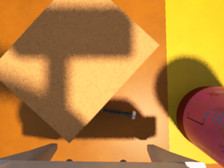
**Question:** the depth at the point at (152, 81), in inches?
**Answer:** 6.2 inches from the camera.

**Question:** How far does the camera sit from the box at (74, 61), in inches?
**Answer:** The box at (74, 61) sits about 3.3 inches away.

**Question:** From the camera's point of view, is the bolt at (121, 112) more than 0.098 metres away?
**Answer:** Yes

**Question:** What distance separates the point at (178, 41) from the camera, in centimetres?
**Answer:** Its depth is about 15.6 centimetres.

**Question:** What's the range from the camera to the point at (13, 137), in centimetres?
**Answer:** That's 15.7 centimetres.

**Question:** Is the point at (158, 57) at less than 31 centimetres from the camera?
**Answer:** Yes

